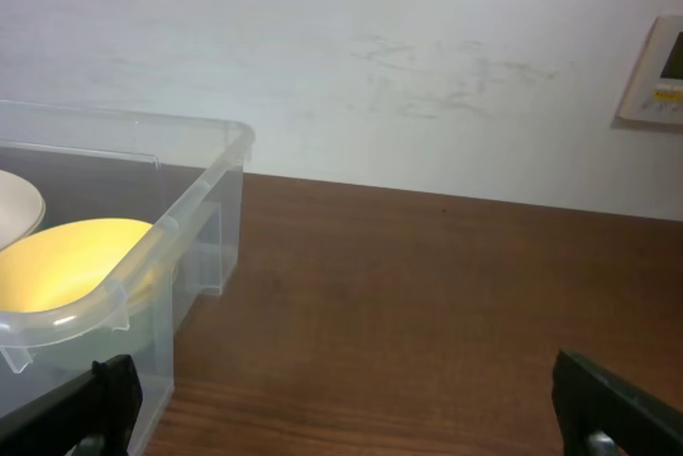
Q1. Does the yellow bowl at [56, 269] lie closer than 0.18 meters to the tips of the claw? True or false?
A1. false

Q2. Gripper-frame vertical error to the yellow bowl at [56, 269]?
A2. 0.091 meters down

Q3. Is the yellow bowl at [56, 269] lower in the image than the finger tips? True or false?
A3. false

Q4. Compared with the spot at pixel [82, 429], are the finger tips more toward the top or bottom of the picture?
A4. top

